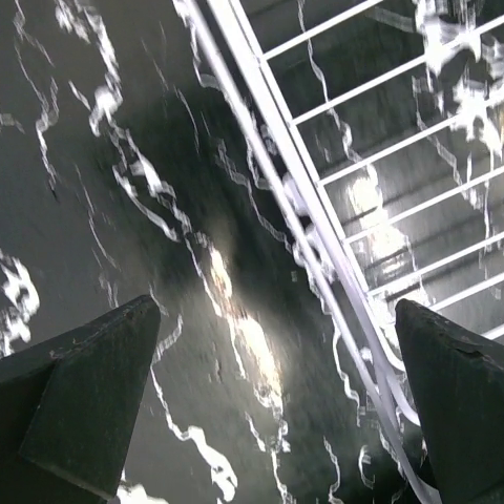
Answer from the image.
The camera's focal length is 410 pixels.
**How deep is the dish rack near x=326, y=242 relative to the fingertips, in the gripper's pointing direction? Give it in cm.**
6.1 cm

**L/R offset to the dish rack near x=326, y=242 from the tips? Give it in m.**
right by 0.023 m

